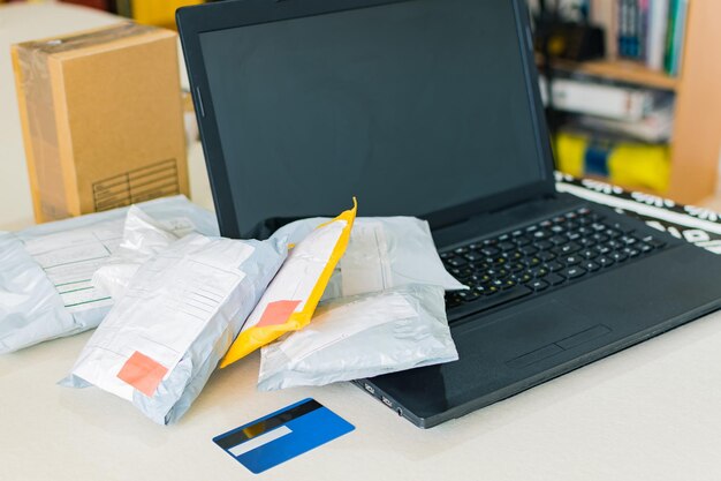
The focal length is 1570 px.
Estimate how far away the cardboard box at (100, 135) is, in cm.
154.0
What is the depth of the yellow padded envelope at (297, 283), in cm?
127.0
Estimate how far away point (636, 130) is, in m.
3.273
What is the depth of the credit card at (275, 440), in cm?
122.8
